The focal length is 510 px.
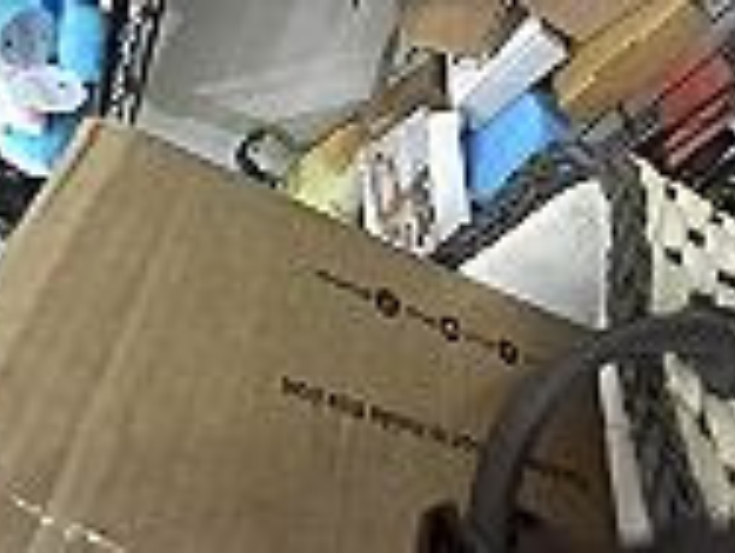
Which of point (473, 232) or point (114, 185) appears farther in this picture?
point (473, 232)

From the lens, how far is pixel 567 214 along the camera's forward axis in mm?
211

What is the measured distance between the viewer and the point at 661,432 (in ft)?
0.44

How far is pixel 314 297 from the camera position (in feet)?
0.60

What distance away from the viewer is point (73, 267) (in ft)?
0.51

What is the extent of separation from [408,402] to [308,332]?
4.3 centimetres

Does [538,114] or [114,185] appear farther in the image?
[538,114]

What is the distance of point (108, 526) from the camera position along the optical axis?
13.0 cm

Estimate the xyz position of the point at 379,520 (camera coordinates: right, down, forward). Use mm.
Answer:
(4, 75, 157)

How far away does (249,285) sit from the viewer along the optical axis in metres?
0.17

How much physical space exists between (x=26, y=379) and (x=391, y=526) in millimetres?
110

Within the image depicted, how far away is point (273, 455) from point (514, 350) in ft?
0.35

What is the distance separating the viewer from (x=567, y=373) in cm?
12.0

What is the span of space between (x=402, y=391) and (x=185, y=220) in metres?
0.09

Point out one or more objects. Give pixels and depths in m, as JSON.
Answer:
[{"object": "cardboard box", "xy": [179, 367], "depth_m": 0.154}]

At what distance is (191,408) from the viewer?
0.491 ft

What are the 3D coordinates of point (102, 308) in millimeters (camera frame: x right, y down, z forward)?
(-76, 9, 152)

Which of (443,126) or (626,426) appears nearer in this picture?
(626,426)
